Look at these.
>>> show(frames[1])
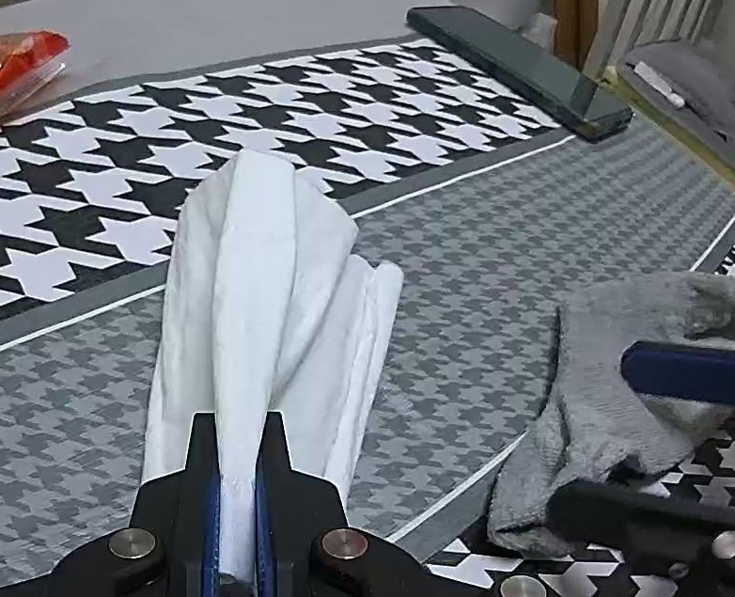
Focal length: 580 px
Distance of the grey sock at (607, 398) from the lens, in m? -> About 0.176 m.
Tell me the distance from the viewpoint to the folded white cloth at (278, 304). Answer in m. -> 0.133 m.
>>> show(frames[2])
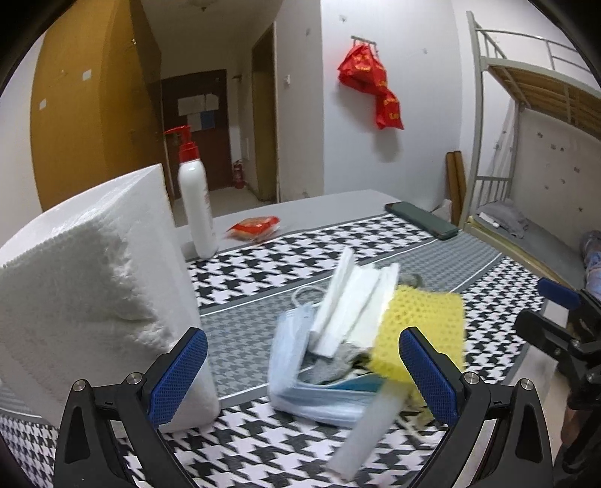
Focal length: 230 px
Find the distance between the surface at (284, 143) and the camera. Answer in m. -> About 1.749 m.
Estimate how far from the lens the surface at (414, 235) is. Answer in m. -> Around 0.382 m.
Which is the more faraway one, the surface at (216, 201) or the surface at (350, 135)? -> My answer is the surface at (216, 201).
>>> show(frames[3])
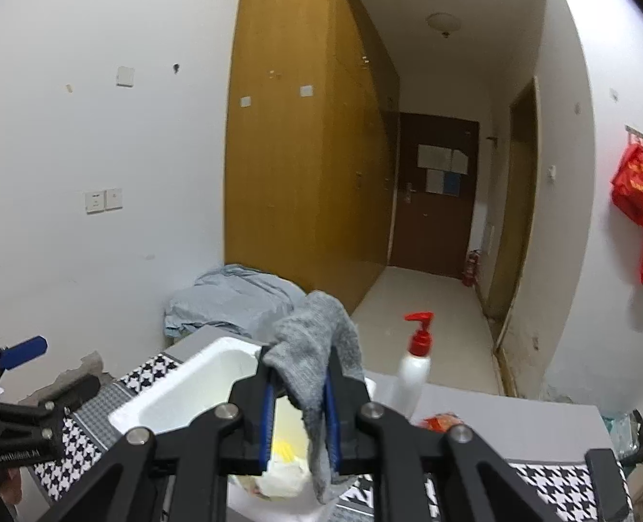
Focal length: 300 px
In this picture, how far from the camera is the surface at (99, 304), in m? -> 0.939 m or so.
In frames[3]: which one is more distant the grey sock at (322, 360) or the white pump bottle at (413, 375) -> That's the white pump bottle.
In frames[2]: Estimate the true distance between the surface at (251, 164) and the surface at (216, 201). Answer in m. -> approx 0.699 m
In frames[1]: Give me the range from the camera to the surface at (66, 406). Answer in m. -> Looks like 0.141 m.
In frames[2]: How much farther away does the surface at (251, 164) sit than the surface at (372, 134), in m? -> Just about 1.580 m.
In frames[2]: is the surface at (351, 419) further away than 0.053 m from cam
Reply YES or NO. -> YES
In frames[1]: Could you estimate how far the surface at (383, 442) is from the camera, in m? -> Approximately 0.160 m.
